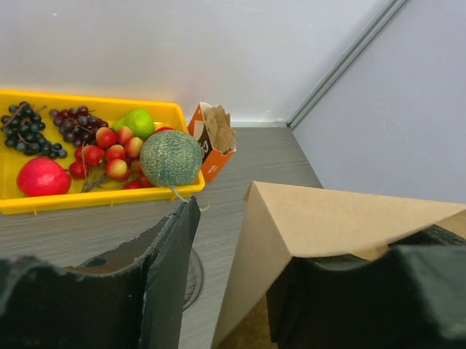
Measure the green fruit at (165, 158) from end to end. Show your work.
Real span ≈ 11.4 cm
Endpoints: (140, 158), (202, 158)
Apparent span = 202 - 140 = 62 px
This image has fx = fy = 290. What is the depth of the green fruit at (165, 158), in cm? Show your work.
Distance from the camera = focal length × real span / apparent span = 290 × 11.4 / 62 = 53.3 cm
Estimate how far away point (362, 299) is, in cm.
4.4
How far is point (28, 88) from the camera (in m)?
0.546
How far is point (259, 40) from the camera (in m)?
0.653
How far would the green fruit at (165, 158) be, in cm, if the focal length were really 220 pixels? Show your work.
Distance from the camera = focal length × real span / apparent span = 220 × 11.4 / 62 = 40.5 cm
